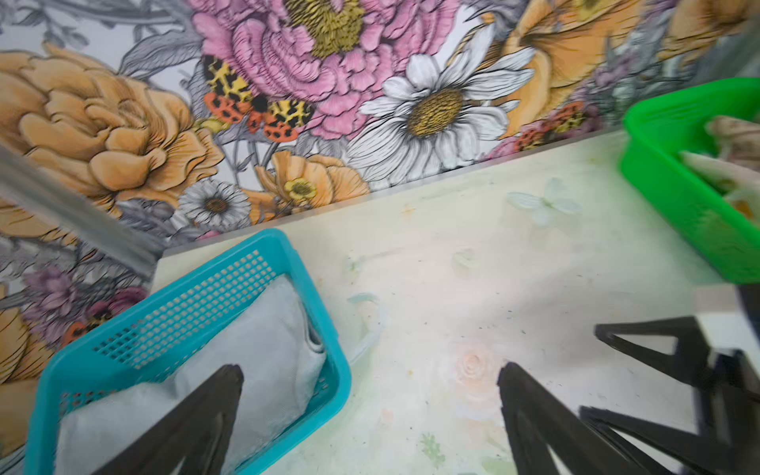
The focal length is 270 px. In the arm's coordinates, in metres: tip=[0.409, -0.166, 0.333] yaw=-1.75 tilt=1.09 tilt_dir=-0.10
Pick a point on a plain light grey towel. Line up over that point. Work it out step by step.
Plain light grey towel: pixel (267, 342)
Going straight down, the gripper lands at: (404, 420)
Gap right in the picture ≈ -0.205 m
Gap up in the picture ≈ 0.098 m
Picture right, in the arm's axes = (cos(yaw), sin(yaw)) = (cos(-1.75), sin(-1.75)) = (-0.178, -0.984)
Picture up, in the arm's axes = (-sin(yaw), cos(yaw)) = (0.984, -0.178)
Move = gap right × picture right + gap up × picture up = -0.205 × (-0.178, -0.984) + 0.098 × (0.984, -0.178) = (0.133, 0.184) m
Target = tip + move = (0.409, -0.166) + (0.133, 0.184) = (0.542, 0.018) m
Length of the move = √(0.133² + 0.184²) = 0.227 m
Lined up already (within 0.02 m)? 0.227 ≥ 0.02, so no
